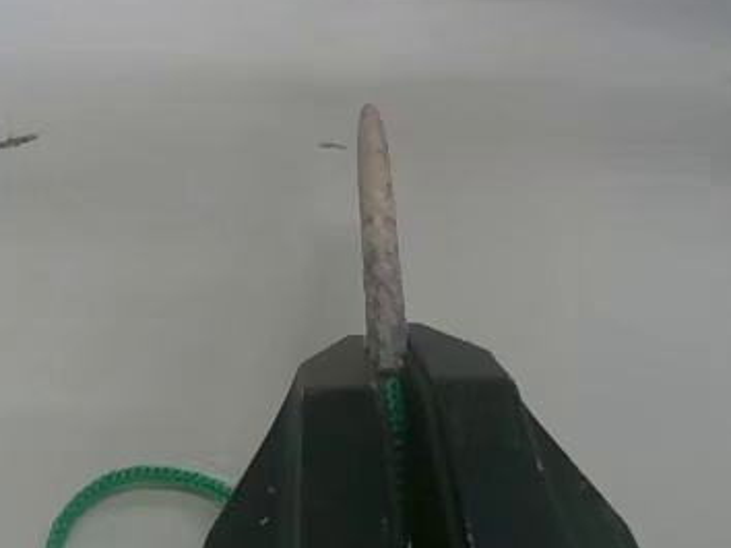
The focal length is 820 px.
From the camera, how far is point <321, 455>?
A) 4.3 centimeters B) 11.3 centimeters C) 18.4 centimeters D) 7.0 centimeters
D
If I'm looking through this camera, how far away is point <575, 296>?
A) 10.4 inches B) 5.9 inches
B
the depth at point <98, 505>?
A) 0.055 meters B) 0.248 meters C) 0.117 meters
C
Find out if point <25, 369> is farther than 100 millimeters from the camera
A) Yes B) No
A
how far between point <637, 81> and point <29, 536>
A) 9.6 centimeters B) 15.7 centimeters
B
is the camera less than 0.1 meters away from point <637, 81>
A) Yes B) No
B
